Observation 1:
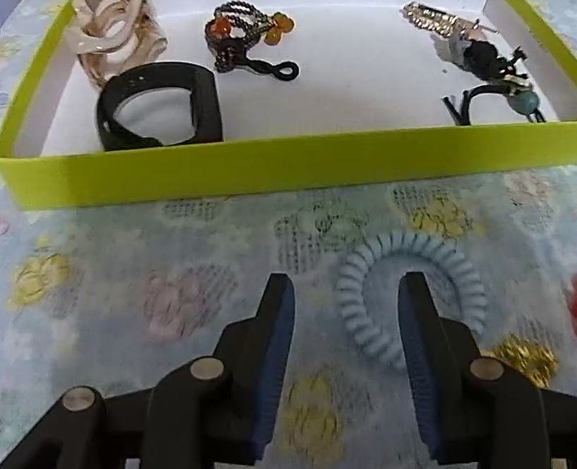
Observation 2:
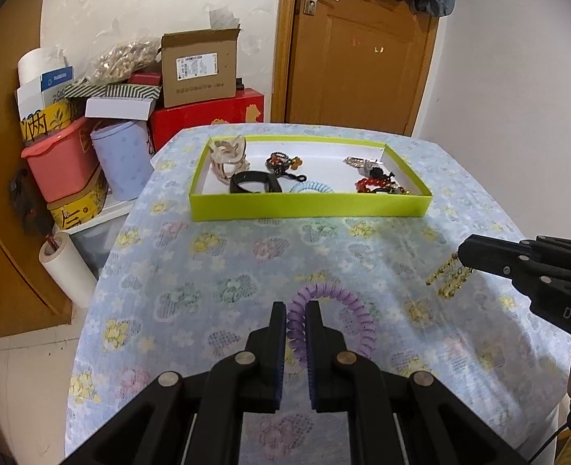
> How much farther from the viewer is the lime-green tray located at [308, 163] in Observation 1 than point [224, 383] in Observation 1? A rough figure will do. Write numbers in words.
seventy-seven millimetres
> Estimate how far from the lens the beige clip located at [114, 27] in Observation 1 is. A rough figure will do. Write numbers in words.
one hundred eighty-one millimetres
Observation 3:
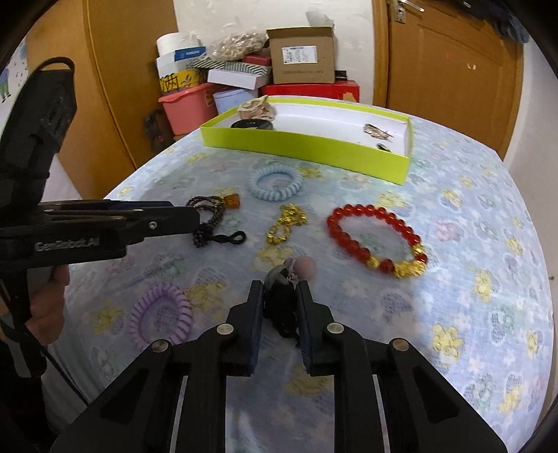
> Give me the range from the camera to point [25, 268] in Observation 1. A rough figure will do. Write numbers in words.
one hundred fifty-three millimetres
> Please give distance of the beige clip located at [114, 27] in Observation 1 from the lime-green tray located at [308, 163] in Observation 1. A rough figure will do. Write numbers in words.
one hundred twenty millimetres
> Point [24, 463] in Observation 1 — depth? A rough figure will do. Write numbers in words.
fifty-seven millimetres
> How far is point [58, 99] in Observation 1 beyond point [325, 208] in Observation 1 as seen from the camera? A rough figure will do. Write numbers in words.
thirty-two millimetres
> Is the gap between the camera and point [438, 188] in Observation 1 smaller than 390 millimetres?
yes
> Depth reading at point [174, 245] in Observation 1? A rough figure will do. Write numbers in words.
one hundred sixty millimetres
